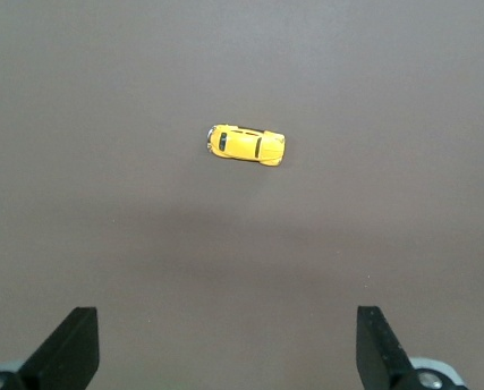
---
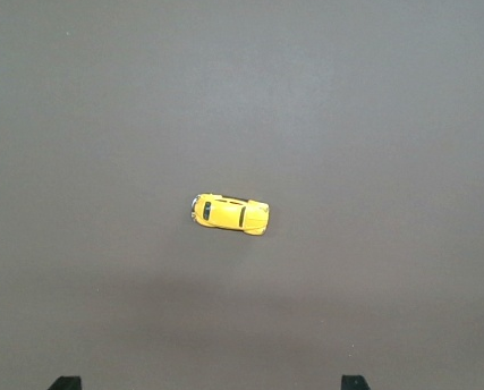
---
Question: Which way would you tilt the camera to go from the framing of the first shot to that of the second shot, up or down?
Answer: Up

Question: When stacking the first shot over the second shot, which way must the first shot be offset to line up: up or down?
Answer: Down

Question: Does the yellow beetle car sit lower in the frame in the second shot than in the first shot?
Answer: Yes

